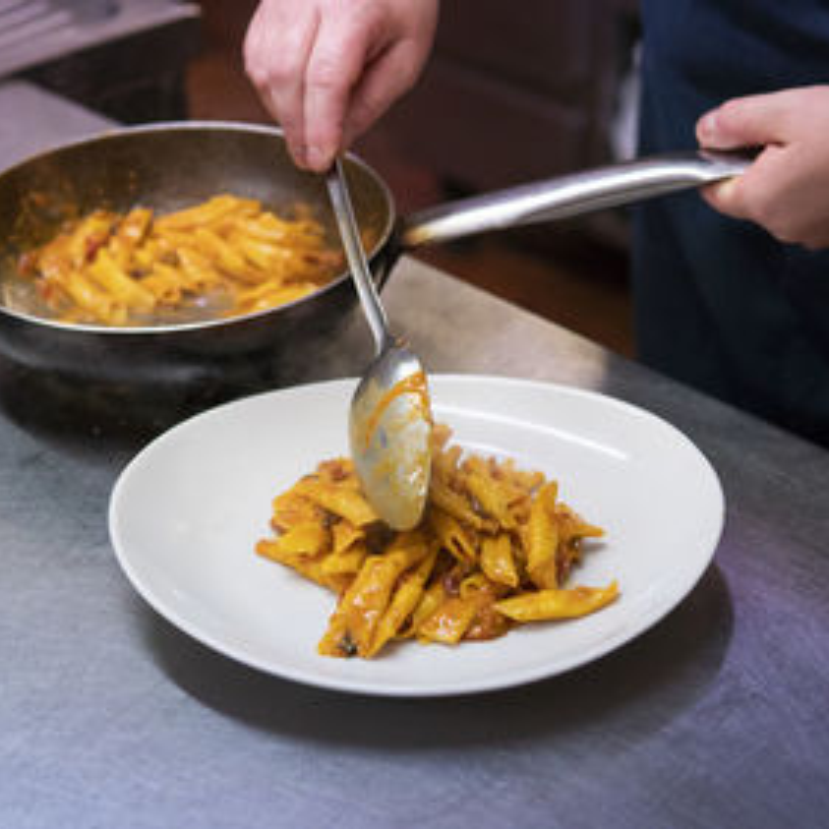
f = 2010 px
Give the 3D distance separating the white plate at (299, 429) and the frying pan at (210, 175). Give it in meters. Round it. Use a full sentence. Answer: As the crow flies, the white plate at (299, 429) to the frying pan at (210, 175) is 0.25m.
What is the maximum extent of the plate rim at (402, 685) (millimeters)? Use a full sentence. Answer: The real-world length of the plate rim at (402, 685) comes to approximately 266mm.
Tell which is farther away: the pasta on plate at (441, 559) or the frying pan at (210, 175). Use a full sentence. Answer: Of the pasta on plate at (441, 559) and the frying pan at (210, 175), the more distant from the viewpoint is the frying pan.
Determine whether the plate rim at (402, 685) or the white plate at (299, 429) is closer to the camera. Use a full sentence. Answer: Between the plate rim at (402, 685) and the white plate at (299, 429), the one closer to the camera is the plate rim.
